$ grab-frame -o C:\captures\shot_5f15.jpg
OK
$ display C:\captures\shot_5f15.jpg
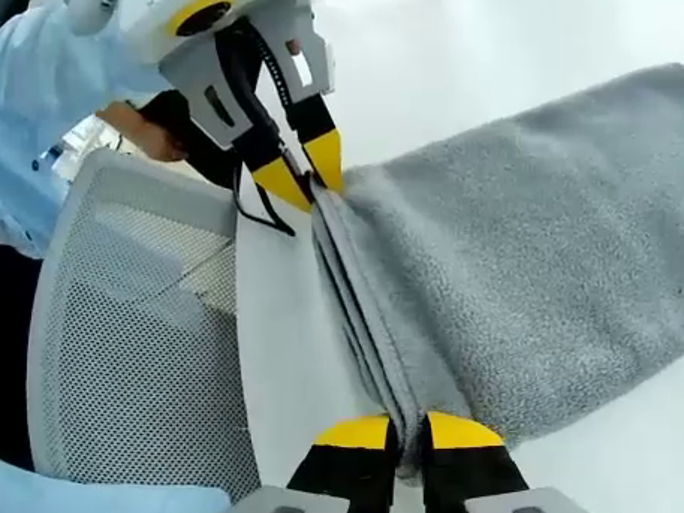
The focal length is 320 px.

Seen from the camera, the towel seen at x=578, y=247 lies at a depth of 12.9 centimeters.
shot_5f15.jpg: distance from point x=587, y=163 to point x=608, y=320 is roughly 9.6 centimeters
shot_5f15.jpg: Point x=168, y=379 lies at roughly 22.3 centimeters from the camera.
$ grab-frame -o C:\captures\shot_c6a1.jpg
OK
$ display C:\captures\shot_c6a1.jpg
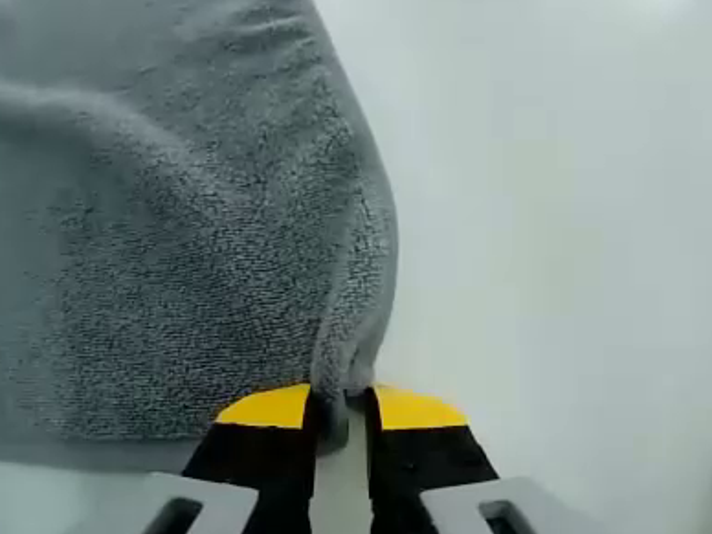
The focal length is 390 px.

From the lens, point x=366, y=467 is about 12.3 centimeters away.
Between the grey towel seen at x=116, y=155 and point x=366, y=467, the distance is 16.1 centimeters.
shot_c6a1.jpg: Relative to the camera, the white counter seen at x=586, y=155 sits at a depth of 16.1 centimeters.
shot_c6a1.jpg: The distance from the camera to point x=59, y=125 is 14.4 centimeters.
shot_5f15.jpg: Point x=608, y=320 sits 10.8 centimeters from the camera.
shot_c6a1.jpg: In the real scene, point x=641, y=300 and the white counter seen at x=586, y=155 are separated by 7.5 centimeters, point to point.
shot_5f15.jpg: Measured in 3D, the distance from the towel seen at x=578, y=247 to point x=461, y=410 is 10.2 centimeters.
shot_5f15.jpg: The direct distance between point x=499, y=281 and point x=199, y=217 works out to 27.1 centimeters.
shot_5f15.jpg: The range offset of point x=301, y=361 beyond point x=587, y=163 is 6.1 centimeters.
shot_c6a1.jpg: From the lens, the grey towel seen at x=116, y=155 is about 14.1 centimeters away.
